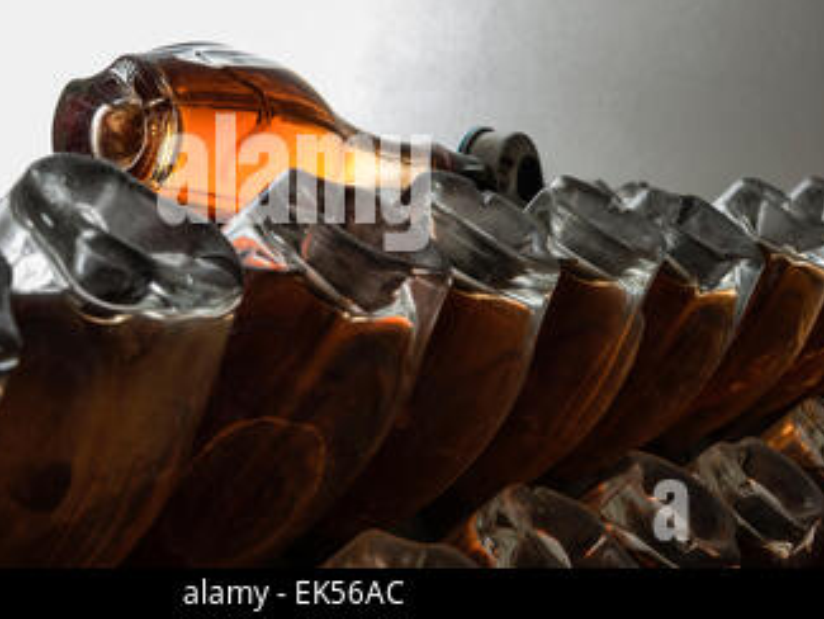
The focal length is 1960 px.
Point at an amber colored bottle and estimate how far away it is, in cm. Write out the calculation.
Pixel: (247, 130)
Edges: (59, 105), (536, 171)
Size in pixels = √((536 − 59)² + (171 − 105)²) = 482 px
Real size ≈ 25.0 cm
Depth = focal length × real size / size in pixels = 1960 × 25.0 / 482 = 101.7 cm
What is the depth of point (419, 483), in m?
0.771
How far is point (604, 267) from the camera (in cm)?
79.0
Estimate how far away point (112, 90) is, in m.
0.979
